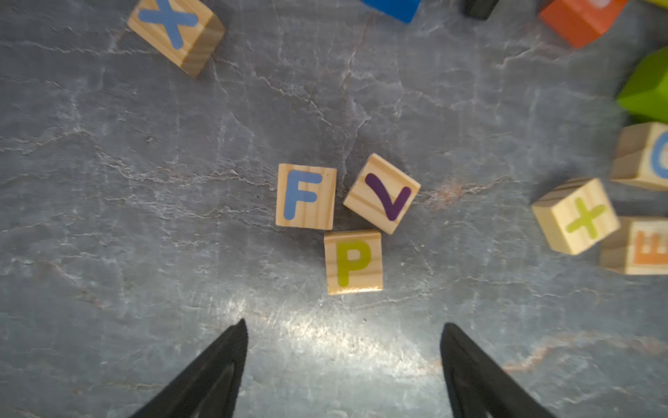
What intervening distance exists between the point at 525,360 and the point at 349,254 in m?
0.132

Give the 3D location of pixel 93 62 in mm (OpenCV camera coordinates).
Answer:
(-128, -71, 123)

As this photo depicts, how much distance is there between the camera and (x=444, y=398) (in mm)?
146

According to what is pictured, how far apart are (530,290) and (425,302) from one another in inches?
2.57

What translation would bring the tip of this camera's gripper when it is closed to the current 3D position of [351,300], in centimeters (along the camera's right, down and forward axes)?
(0.9, 0.2, 4.4)

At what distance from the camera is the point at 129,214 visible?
130mm

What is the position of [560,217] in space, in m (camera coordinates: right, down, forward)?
(0.121, 0.006, 0.125)

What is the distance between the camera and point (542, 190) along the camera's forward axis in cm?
13.8

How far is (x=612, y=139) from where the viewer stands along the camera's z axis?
0.447 ft

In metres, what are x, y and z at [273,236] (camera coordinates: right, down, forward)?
(-0.035, 0.016, 0.134)

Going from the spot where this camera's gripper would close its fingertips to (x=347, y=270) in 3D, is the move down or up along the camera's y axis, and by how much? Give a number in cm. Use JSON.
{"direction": "up", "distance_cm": 1.9}

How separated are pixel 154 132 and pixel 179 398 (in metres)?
0.122

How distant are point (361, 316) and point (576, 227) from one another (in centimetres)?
12.6

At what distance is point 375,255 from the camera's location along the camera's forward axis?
0.402 ft

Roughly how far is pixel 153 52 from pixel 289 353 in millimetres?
174

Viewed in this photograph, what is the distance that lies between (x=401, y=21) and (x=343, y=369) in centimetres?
19.0

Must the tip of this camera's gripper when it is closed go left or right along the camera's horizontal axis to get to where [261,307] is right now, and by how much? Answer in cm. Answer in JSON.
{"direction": "left", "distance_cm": 4.3}

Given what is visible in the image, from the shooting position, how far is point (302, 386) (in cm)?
14.2

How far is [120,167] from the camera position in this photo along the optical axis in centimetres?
12.8

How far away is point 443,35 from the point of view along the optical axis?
12.9 cm

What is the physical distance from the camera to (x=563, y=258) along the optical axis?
0.467 feet

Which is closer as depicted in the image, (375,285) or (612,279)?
(375,285)

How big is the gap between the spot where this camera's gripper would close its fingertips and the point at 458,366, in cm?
4.5
